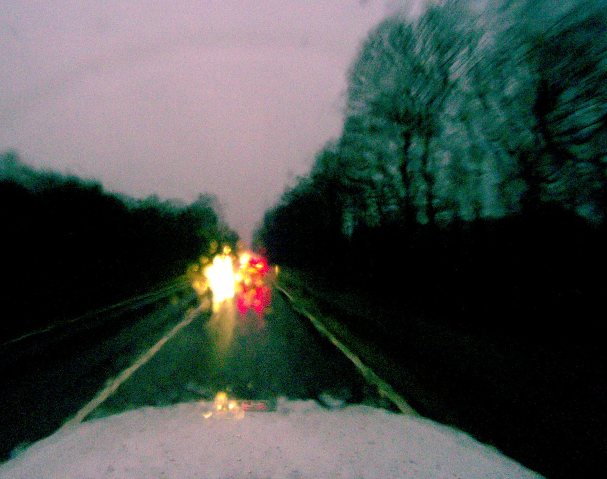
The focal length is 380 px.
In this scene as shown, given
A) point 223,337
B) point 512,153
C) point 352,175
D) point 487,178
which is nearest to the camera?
point 223,337

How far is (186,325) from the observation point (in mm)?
8474

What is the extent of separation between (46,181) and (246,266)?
17.5m

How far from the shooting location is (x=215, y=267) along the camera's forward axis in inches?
1774

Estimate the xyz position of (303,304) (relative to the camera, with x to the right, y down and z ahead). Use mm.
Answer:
(-70, 2240, 13026)

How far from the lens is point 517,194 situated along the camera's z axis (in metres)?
16.2

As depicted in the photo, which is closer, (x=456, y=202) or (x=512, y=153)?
(x=512, y=153)

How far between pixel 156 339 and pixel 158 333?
309mm

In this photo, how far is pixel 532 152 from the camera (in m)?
13.6

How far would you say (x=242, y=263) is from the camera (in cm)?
2472

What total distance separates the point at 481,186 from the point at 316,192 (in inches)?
787

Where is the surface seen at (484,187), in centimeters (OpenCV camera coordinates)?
(908, -253, 2124)

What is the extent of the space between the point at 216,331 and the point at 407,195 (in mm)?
18656

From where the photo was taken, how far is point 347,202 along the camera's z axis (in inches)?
1095

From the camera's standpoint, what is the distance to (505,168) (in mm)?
14253

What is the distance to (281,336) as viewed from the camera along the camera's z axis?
290 inches

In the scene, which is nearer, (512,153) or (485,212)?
(512,153)

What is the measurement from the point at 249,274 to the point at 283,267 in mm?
10421

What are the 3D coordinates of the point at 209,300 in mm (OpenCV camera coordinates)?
(-3651, 2319, 14020)

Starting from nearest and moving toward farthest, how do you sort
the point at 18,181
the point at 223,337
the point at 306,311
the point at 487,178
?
the point at 223,337 < the point at 306,311 < the point at 487,178 < the point at 18,181

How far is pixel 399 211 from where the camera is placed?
2478cm

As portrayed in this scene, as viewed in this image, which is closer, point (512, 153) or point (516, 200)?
point (512, 153)

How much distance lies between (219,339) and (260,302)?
1784 cm
